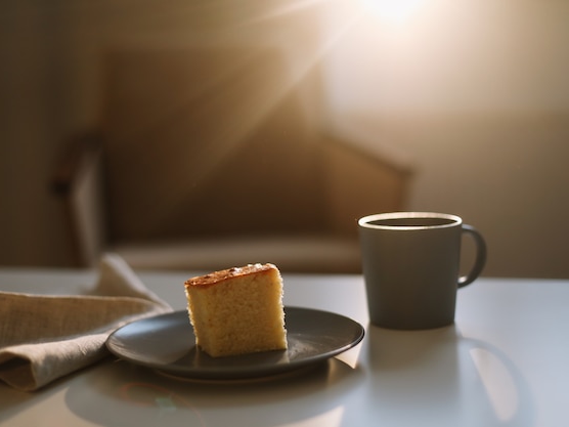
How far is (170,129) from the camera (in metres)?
2.20

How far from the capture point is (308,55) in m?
2.41

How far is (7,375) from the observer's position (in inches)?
23.3

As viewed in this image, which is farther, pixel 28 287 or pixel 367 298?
pixel 28 287

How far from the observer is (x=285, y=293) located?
0.94m

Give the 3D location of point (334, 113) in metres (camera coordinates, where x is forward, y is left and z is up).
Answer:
(2.40, -0.15, 0.31)

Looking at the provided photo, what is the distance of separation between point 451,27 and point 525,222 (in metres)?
0.60

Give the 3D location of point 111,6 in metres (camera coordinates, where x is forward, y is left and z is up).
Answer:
(2.50, 0.56, 0.66)

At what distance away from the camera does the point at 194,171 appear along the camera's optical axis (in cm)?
225

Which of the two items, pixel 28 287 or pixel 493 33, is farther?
pixel 493 33

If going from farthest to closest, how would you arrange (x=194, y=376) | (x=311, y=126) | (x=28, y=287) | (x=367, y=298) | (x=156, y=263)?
1. (x=311, y=126)
2. (x=156, y=263)
3. (x=28, y=287)
4. (x=367, y=298)
5. (x=194, y=376)

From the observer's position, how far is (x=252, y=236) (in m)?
1.88

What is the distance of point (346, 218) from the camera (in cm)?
214

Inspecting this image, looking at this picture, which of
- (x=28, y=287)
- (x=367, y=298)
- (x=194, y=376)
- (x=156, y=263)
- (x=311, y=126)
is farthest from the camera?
(x=311, y=126)

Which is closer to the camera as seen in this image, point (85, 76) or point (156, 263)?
point (156, 263)

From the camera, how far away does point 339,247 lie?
1.67 meters

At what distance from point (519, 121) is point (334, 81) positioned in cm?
57

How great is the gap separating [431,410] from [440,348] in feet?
0.53

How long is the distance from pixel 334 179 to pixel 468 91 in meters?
0.50

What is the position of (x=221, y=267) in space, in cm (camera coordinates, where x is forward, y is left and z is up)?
(161, 13, -11)

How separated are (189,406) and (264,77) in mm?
1750

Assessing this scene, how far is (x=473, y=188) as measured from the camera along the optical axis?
226 centimetres

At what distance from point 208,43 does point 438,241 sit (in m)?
1.85
